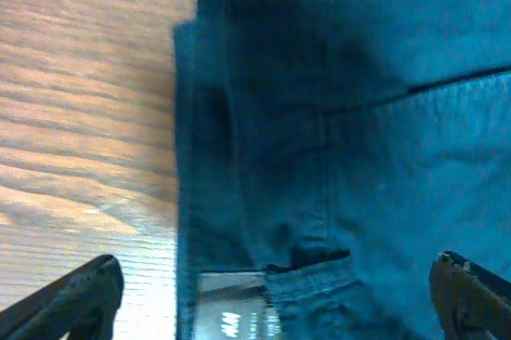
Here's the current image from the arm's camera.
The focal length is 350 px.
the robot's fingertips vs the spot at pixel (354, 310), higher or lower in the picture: higher
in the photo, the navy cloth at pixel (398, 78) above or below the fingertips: above
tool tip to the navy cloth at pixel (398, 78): 15.3 cm
